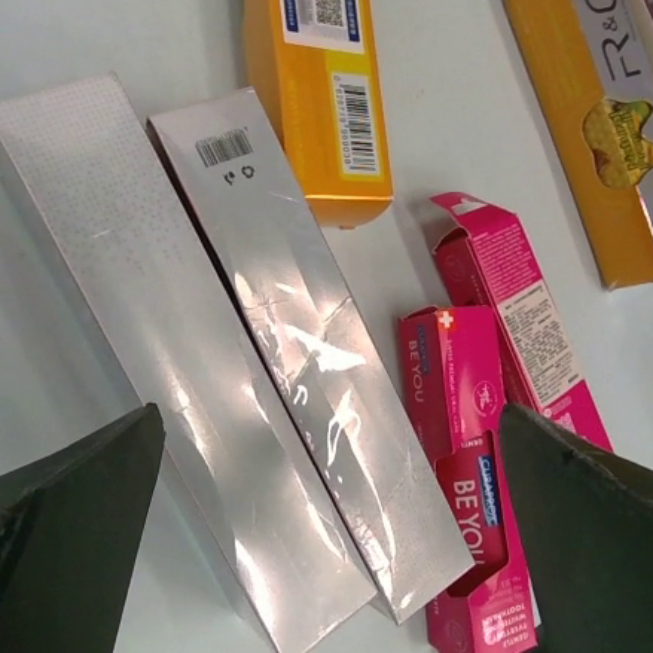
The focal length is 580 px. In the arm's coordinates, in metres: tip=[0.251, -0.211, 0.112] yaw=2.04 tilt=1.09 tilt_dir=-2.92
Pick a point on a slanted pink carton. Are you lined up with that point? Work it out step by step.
Slanted pink carton: at (481, 622)
Spot straight below the gripper: (268, 424)
Offset right in the picture ≈ 0.109 m
Offset up in the picture ≈ -0.086 m
Picture right, in the arm's axes = (cos(yaw), sin(yaw)) = (cos(2.04), sin(2.04)) = (-0.452, 0.892)
Picture up, in the arm's axes = (-sin(yaw), cos(yaw)) = (-0.892, -0.452)
Move = offset right * picture right + offset up * picture up = 0.109 * (-0.452, 0.892) + (-0.086) * (-0.892, -0.452) = (0.027, 0.136) m
Target = tip + move = (0.251, -0.211) + (0.027, 0.136) = (0.278, -0.075) m
Distance to move = sqrt(0.027^2 + 0.136^2) = 0.139 m
Lined up (within 0.02 m)? 0.139 >= 0.02, so no
